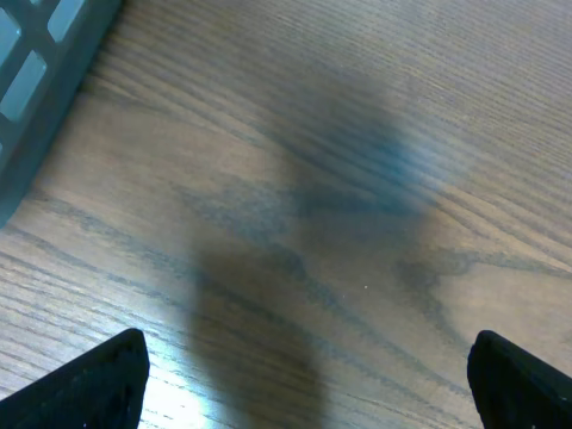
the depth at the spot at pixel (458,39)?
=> Approximately 0.231m.
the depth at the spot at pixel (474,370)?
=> Approximately 0.091m.
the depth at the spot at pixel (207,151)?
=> Approximately 0.198m.
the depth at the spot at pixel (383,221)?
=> Approximately 0.201m.
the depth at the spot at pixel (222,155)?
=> Approximately 0.199m.
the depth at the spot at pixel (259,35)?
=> Approximately 0.215m.
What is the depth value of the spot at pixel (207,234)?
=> Approximately 0.190m.
